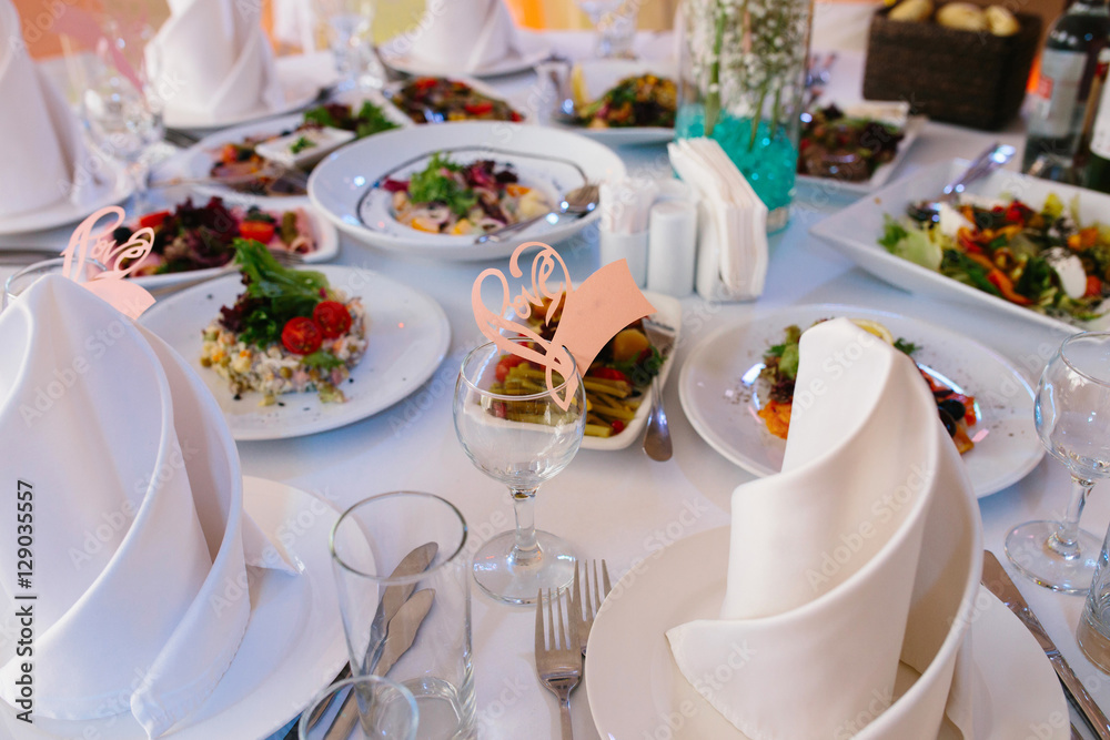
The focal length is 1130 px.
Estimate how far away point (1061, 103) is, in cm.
108.2
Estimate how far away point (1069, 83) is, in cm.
105.9
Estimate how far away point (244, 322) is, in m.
0.835
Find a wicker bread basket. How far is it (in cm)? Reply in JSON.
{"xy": [950, 70], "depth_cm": 121.8}
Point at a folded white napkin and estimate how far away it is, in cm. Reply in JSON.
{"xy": [724, 221], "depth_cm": 88.2}
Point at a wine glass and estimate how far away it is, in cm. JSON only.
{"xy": [518, 463], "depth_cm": 63.5}
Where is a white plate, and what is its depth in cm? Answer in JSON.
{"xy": [941, 352], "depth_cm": 84.2}
